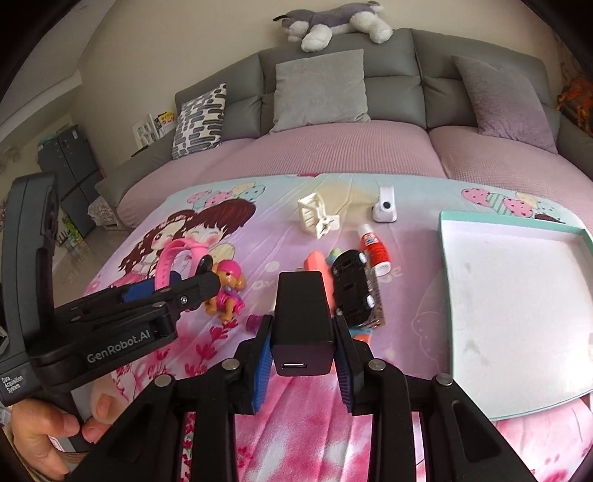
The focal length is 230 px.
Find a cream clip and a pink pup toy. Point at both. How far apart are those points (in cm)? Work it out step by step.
Cream clip: at (315, 215), depth ≈ 27.7 cm
Pink pup toy: at (228, 292), depth ≈ 24.1 cm
Offset across the image ≈ 13.4 cm
Depth offset = 27.7 − 24.1 = 3.6 cm
Distance = √(offset across the image² + depth offset²) = √(13.4² + 3.6²) = 13.9 cm
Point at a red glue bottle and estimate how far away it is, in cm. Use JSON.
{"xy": [374, 248], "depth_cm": 24.5}
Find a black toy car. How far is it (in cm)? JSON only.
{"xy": [352, 285], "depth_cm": 19.0}
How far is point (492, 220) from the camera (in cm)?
21.1
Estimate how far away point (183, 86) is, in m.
1.146
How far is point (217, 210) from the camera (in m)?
0.423
